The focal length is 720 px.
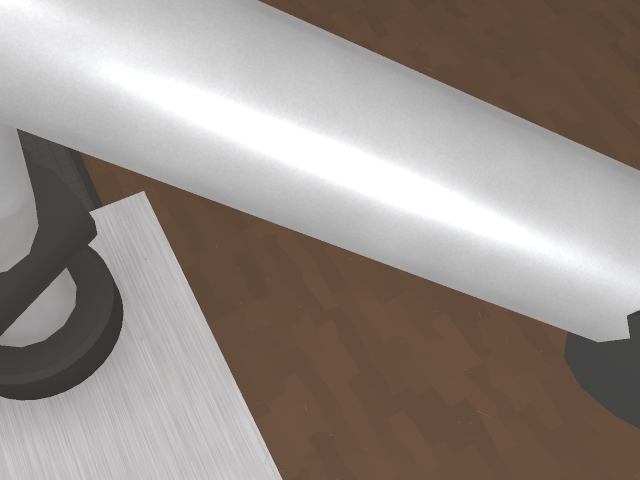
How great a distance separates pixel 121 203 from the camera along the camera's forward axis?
0.53m

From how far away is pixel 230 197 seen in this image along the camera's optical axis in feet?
0.70

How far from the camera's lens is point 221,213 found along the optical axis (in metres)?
1.44

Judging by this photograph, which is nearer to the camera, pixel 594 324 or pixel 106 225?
pixel 594 324

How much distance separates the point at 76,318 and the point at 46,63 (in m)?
0.28

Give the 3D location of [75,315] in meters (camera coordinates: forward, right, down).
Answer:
(0.440, -0.150, 0.046)

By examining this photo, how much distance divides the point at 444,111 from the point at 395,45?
1.56 metres

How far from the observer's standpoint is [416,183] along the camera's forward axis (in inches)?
8.15

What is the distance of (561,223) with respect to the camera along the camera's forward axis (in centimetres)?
21.8

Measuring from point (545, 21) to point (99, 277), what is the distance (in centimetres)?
157.1

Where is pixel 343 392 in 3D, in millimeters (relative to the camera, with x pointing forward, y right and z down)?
(1248, 41, 265)

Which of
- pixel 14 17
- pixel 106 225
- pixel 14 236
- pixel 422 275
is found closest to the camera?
pixel 14 17

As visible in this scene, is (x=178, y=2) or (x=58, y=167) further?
(x=58, y=167)

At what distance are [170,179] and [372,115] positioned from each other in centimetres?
6.2

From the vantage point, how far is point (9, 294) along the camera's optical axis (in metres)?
0.36

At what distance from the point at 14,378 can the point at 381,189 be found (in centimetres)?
30.5

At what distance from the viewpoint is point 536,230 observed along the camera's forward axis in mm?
217

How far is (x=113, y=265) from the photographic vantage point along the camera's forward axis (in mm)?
499

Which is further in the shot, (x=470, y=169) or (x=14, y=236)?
(x=14, y=236)

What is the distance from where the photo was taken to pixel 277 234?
1419 millimetres

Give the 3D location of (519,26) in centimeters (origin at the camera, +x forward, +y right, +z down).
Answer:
(174.2, 48.4, -51.8)

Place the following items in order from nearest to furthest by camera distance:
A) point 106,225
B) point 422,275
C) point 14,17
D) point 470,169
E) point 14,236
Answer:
point 14,17 < point 470,169 < point 422,275 < point 14,236 < point 106,225

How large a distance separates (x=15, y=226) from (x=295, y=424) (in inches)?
37.29
